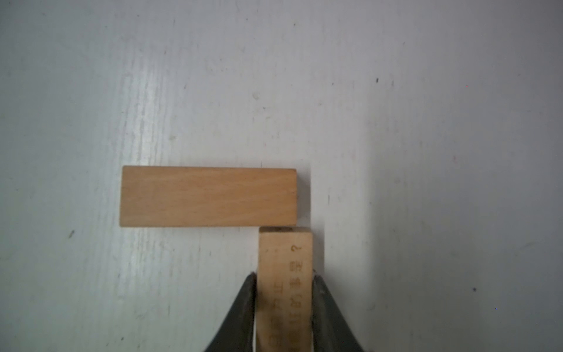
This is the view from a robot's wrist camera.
<question>Work out how far left or right the light-tan wooden block at pixel (184, 197) is from the claw. A rough figure will do.</question>
<answer>Left by 0.04 m</answer>
<question>Looking at this photo, what's the depth of the light-tan wooden block at pixel (184, 197)? A rough figure will do.</question>
<answer>About 0.08 m</answer>
<question>The light-tan wooden block at pixel (184, 197) relative to the end effector axis, up/down, as seen from the wrist camera? A rough figure will do.</question>
<answer>Up by 0.04 m</answer>
